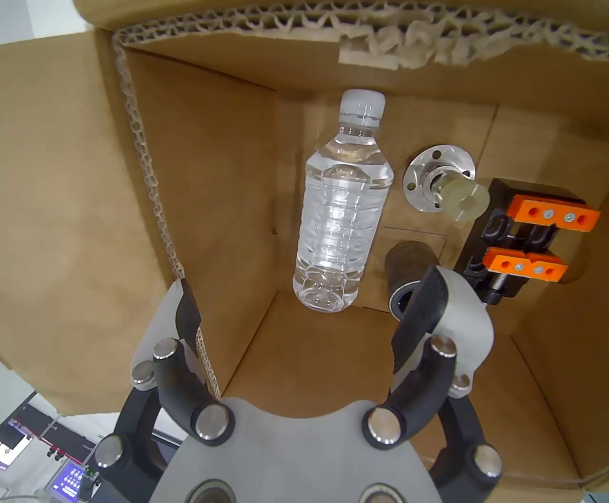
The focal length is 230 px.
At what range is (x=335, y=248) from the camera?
21.0cm

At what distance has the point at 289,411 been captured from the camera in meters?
0.197

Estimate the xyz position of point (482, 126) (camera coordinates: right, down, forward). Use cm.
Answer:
(14.6, -10.3, 17.3)

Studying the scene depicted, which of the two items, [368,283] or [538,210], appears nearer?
[538,210]

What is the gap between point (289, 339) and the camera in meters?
0.257

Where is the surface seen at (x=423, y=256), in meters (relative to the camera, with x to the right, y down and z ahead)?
(0.117, 0.002, 0.216)

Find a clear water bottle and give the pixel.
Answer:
(341, 209)

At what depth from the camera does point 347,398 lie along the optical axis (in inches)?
8.04

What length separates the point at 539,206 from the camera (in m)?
0.151

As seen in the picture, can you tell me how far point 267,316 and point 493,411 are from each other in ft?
0.754

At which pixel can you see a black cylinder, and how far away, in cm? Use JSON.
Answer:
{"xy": [408, 271], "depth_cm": 20.4}

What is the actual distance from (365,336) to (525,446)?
151 millimetres

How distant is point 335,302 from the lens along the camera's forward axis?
0.234m

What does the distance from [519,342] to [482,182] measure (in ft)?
0.616

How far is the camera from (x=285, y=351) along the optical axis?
9.62 inches

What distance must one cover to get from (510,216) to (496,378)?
0.151m

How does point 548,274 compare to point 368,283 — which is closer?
point 548,274

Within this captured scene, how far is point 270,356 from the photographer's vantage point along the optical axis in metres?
0.239
